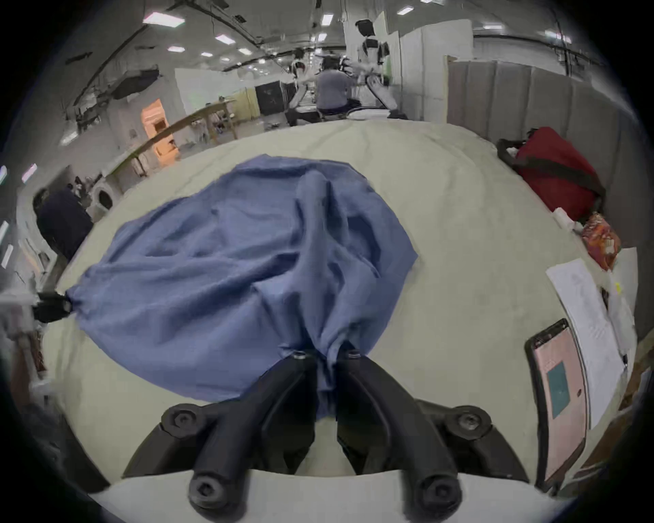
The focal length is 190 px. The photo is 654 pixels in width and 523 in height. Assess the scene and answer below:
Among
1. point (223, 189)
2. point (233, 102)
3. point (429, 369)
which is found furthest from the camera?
point (233, 102)

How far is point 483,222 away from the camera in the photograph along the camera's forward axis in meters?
0.185

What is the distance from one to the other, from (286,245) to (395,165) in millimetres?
258

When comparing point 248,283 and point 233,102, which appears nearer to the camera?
point 248,283

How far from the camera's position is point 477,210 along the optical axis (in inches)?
7.87

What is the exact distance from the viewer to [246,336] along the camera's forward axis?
0.112 m

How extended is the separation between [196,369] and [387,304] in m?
0.145

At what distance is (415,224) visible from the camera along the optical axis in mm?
193

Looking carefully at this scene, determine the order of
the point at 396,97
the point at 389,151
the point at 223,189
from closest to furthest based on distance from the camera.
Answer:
the point at 223,189 < the point at 389,151 < the point at 396,97

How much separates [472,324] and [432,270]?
5.9 centimetres

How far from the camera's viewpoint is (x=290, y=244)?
0.160 metres

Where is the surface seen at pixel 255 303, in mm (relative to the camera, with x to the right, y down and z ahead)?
(-48, 28, 122)

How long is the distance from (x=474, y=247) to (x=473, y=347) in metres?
0.107

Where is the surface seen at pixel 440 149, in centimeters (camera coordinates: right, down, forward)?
(27.1, -27.0, 36.1)

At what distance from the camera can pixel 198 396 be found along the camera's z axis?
0.096 m

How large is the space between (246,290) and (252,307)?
0.80 inches

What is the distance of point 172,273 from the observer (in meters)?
0.149

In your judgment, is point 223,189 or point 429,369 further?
point 223,189

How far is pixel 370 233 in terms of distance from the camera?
0.521ft

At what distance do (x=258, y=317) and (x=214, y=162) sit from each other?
0.625 metres

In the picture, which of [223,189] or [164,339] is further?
[223,189]

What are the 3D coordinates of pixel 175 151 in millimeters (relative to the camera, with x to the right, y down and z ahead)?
(-5514, -4007, 4822)

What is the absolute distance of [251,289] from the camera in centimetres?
13.3
